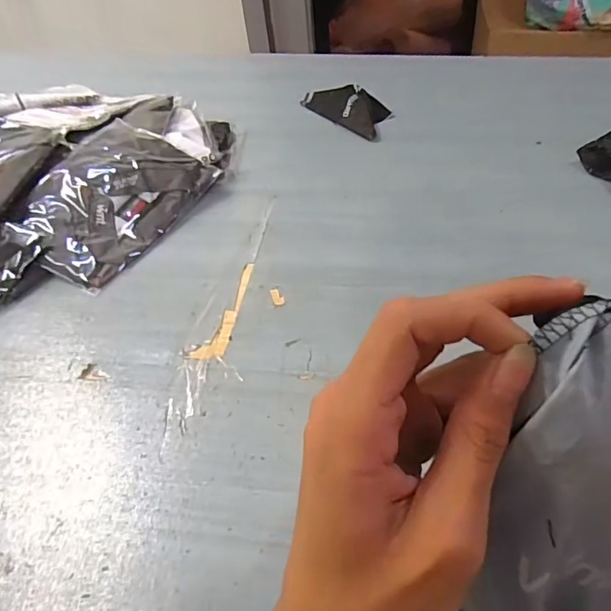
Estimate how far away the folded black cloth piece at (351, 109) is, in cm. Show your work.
Endpoints: (303, 97), (378, 137)
Physical size ≈ 16.3 cm
Size in pixels = sqrt((378 - 303)^2 + (137 - 97)^2) = 85 px
Focal length ≈ 480 px
Depth = focal length * physical size / size in pixels = 480 * 16.3 / 85 = 92.0 cm
